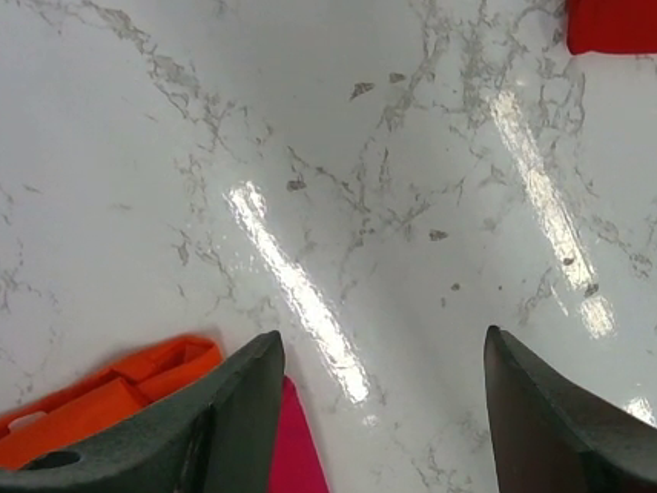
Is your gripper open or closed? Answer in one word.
Open
Compute the norm of the vector from the bare table at (379,344) to pixel (198,298).
4 inches
pixel (181,433) or the bare table at (379,344) nearer to camera
pixel (181,433)
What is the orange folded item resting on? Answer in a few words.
A white, grey-veined surface
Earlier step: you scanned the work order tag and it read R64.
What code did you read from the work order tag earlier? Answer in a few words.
R64
Looking at this photo, what's the depth of pixel (467,383)?
14 inches
Measure the straight-line distance from pixel (367,123) to pixel (379,478).
9 inches
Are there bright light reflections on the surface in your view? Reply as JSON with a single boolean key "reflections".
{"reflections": true}
